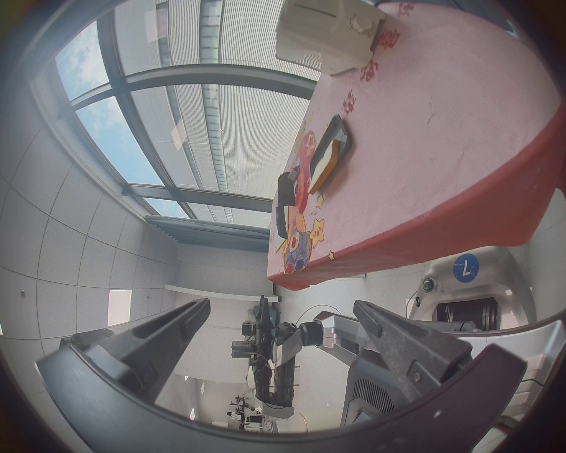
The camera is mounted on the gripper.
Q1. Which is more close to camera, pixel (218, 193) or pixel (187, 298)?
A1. pixel (218, 193)

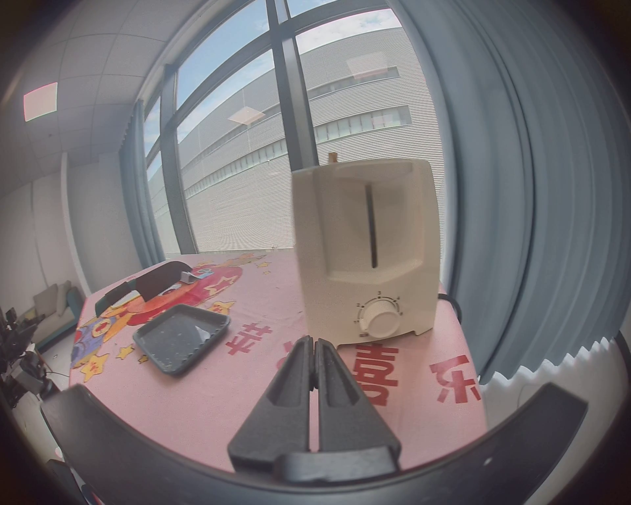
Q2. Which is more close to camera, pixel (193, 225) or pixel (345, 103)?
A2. pixel (345, 103)

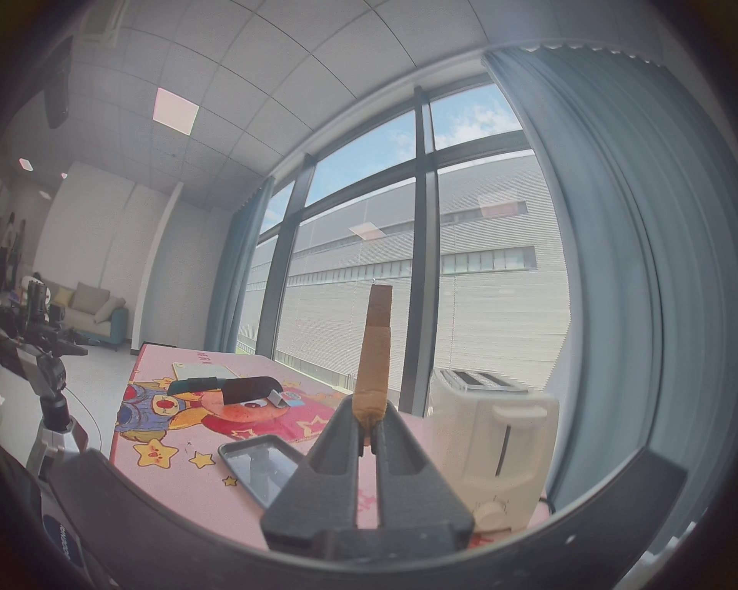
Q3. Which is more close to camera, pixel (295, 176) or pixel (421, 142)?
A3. pixel (421, 142)

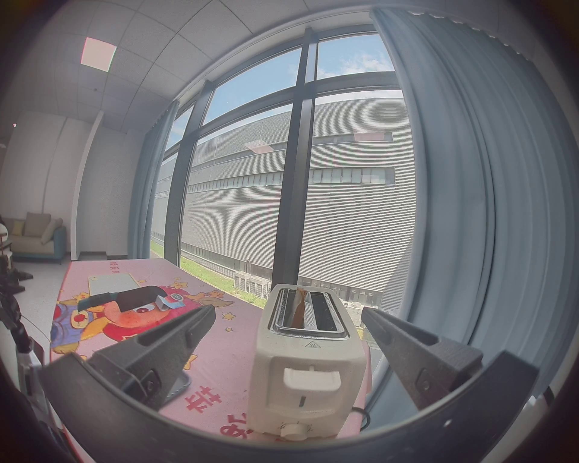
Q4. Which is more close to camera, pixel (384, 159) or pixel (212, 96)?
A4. pixel (384, 159)

